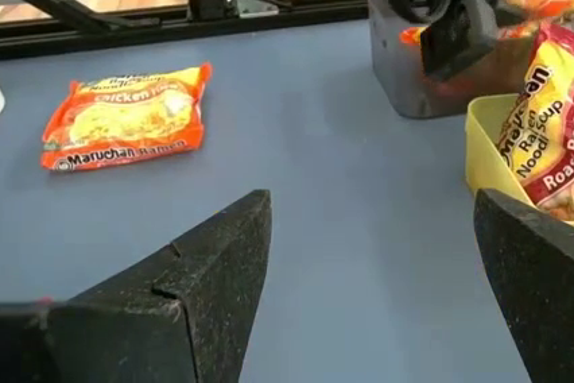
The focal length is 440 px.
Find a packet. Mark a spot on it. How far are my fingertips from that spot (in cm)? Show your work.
Where the fingertips would meet: pixel (386, 212), depth ≈ 10.9 cm
Packet: pixel (124, 120), depth ≈ 37.1 cm
Ahead = object depth - fingertip depth = 37.1 - 10.9 = 26.2 cm
Right of the fingertips ≈ -19.7 cm
Down from the fingertips ≈ -3.3 cm
Straight-line distance = √(ahead² + right² + down²) = √(26.2² + (-19.7)² + (-3.3)²) = 32.9 cm
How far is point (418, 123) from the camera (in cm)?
42.2
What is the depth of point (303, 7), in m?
0.603
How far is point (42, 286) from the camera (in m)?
0.283
